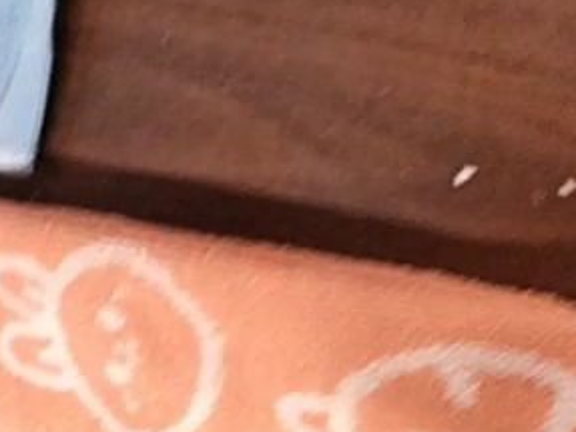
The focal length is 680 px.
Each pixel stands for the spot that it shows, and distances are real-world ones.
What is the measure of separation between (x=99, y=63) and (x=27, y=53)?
21mm

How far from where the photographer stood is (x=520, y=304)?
122mm

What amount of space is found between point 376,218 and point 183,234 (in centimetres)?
4.8

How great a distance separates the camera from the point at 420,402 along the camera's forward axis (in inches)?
4.93

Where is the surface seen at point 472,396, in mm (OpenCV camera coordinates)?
(35, 33, 121)

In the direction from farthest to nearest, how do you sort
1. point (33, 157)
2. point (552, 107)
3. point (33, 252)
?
point (33, 157), point (33, 252), point (552, 107)

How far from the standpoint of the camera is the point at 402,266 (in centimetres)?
14.3

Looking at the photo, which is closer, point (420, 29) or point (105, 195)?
point (420, 29)

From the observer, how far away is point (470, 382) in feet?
0.40

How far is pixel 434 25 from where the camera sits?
139mm

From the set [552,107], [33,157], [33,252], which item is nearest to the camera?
[552,107]

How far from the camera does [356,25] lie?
0.15 m

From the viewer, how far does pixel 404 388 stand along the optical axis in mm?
126

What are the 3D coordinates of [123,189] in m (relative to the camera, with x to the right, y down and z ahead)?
(-0.042, -0.007, 0.171)

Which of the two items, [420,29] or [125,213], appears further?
[125,213]

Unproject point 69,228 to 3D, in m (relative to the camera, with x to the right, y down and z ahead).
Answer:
(-0.051, 0.003, 0.154)

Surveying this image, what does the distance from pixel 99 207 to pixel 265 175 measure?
0.158 feet

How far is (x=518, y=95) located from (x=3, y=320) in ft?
0.44

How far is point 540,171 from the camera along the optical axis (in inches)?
5.18

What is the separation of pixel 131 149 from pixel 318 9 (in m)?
0.06

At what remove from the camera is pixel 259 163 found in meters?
0.16

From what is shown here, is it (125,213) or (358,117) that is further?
(125,213)
